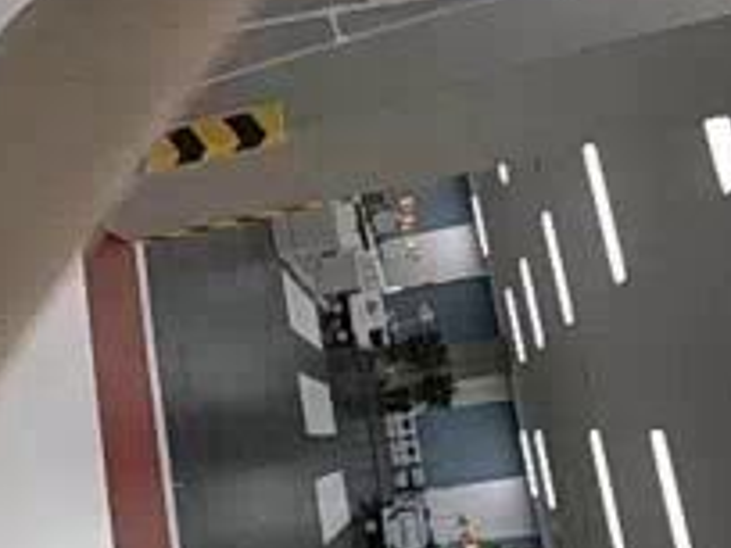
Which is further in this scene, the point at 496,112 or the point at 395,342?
the point at 395,342

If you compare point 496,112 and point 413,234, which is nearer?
point 496,112

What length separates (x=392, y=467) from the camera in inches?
377.00

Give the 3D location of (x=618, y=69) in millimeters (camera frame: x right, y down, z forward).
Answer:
(710, -585, 2418)

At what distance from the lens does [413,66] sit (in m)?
2.30

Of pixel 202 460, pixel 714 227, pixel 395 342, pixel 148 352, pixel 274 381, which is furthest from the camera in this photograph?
pixel 395 342

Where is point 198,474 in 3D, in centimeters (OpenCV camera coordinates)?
(-77.2, 93.0, 349.4)

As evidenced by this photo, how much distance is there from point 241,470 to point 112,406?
1.76 m

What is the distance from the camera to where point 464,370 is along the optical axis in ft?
31.19

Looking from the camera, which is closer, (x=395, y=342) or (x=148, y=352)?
(x=148, y=352)

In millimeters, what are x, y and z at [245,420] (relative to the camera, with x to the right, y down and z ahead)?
(-732, 890, 4630)

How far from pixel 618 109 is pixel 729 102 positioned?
399mm

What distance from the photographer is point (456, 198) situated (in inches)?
384.00

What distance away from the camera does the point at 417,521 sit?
9.46 meters

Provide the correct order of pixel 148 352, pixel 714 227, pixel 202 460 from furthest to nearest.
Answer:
pixel 714 227, pixel 202 460, pixel 148 352

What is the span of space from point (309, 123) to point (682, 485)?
15.792 ft

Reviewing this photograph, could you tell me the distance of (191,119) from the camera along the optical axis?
234.8 cm

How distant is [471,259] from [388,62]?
740.6 cm

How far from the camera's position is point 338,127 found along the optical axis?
2398 millimetres

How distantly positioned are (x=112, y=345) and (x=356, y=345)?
271.80 inches

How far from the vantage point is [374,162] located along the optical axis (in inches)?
108.63

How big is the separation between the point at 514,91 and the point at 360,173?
25.40 inches

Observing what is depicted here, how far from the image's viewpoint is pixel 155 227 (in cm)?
294.8
